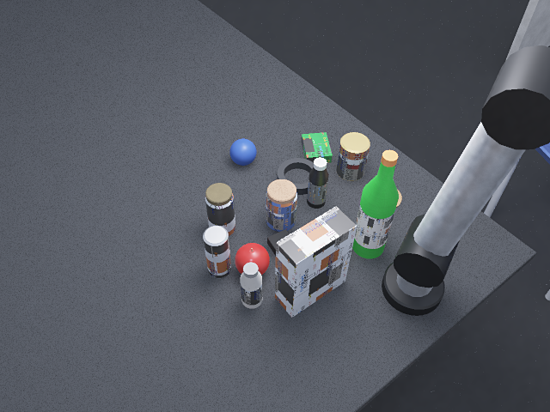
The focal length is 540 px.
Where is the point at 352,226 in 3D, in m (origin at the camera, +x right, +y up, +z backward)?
(0.152, -0.039, -1.062)

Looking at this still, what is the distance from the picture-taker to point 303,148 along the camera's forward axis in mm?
1471

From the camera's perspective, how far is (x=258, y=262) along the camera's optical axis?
1.179 m

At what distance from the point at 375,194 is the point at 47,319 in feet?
2.433

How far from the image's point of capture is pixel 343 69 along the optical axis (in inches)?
107.17

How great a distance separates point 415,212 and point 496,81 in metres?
0.617

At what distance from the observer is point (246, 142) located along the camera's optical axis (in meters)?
1.407

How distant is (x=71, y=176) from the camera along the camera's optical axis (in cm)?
141.7

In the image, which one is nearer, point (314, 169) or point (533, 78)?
point (533, 78)

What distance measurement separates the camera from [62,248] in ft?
4.172

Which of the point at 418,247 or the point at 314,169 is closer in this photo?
the point at 418,247

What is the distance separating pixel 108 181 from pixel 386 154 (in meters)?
0.737

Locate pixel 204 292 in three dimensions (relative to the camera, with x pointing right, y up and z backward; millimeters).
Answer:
(-157, -191, -1202)

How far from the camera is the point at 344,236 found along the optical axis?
105.9cm

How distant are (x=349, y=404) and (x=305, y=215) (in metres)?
0.471

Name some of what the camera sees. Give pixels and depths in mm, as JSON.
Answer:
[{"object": "box", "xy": [316, 147], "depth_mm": 1457}, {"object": "can", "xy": [352, 156], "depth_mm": 1344}, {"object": "jar", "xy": [281, 205], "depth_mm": 1231}, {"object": "bottle", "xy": [376, 209], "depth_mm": 1127}]

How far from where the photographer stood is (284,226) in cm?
128.7

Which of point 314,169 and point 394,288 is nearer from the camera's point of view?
point 394,288
